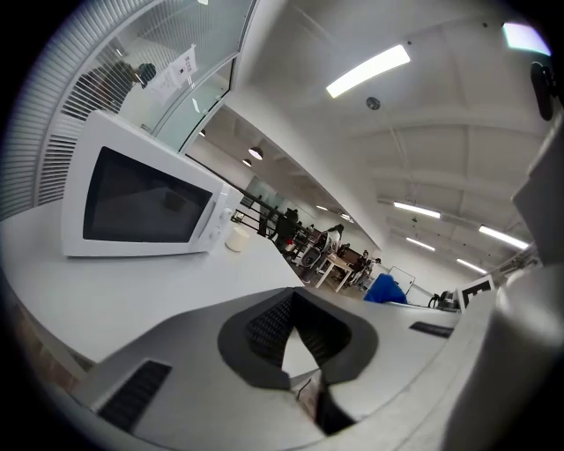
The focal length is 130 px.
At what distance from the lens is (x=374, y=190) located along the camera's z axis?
13.104ft

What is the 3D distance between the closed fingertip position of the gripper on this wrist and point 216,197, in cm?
33.4

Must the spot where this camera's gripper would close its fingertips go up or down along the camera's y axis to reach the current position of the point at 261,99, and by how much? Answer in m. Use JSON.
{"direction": "up", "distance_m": 2.323}

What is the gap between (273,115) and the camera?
2138 millimetres

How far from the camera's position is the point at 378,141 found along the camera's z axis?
91.01 inches

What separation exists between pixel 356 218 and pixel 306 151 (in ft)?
8.542

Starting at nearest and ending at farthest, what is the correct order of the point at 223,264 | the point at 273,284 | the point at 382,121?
the point at 223,264
the point at 273,284
the point at 382,121

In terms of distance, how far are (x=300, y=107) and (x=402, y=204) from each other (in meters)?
3.212

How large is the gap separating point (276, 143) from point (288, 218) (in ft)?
4.868

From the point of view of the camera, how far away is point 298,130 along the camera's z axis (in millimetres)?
2439

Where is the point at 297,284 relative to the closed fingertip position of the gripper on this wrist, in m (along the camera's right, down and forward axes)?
(0.032, 0.273, 0.547)

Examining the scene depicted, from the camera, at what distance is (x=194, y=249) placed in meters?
0.361

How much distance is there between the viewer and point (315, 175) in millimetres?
2948

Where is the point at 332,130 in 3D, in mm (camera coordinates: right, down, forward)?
(1014, -2163, 2712)

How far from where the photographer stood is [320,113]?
2472 mm

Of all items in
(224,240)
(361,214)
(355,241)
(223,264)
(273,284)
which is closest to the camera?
(223,264)

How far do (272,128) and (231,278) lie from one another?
8.827ft

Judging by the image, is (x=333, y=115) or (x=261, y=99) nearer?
(x=261, y=99)

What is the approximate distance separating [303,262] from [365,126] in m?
3.124

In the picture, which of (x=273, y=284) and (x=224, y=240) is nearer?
(x=273, y=284)

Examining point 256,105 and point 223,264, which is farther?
point 256,105

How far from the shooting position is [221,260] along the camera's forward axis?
0.462 meters

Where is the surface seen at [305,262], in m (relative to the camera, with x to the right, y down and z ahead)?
(0.322, 0.845, 2.656)

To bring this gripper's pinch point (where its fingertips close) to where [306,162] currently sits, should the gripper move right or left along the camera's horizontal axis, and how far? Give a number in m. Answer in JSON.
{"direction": "right", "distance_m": 0.351}

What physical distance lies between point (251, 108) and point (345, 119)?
6.310ft

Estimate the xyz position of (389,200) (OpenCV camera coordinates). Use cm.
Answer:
(322.4, -69.5, 367.3)

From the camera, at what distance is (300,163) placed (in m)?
2.695
